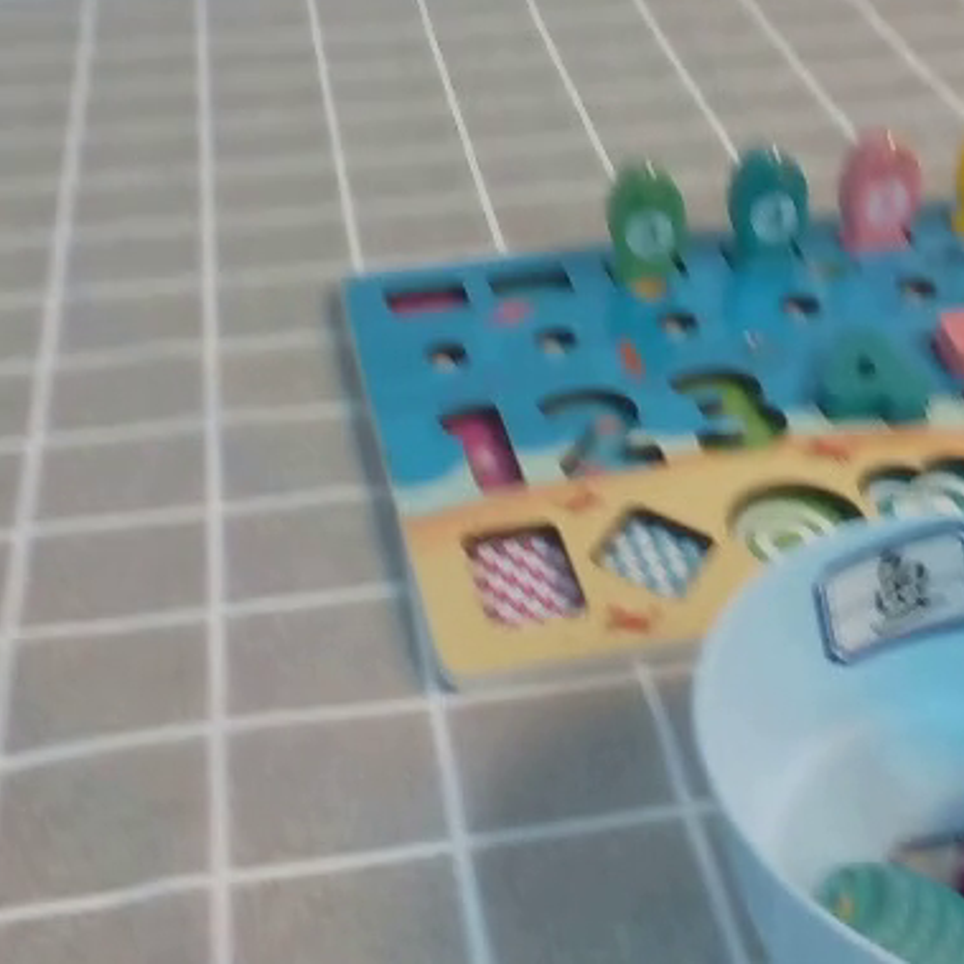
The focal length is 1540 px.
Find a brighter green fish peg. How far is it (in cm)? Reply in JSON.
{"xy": [642, 207], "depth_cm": 46.8}
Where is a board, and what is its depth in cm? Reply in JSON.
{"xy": [604, 448], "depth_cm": 41.1}
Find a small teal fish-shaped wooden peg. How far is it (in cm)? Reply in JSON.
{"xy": [886, 901], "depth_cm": 28.1}
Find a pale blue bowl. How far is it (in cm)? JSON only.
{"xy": [845, 672], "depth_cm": 32.7}
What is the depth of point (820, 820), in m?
0.311
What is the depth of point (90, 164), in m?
0.567
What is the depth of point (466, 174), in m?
0.556
